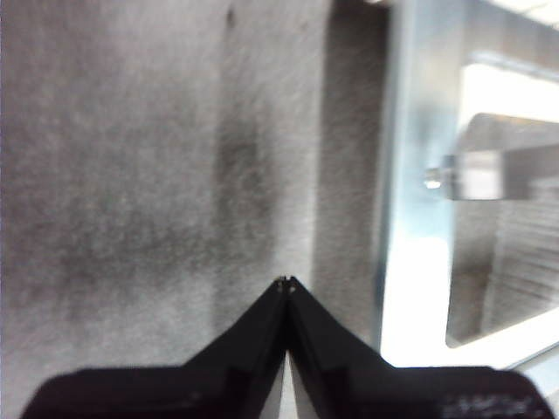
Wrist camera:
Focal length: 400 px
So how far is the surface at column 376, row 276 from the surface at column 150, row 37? About 0.122 m.
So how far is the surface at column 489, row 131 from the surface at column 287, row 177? About 0.110 m.
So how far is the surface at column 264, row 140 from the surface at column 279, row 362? About 0.072 m.
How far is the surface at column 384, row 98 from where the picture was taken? About 0.163 m.
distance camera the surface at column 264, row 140 About 0.136 m.
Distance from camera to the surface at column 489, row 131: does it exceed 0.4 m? No.
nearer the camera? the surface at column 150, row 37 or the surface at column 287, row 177 The surface at column 150, row 37.
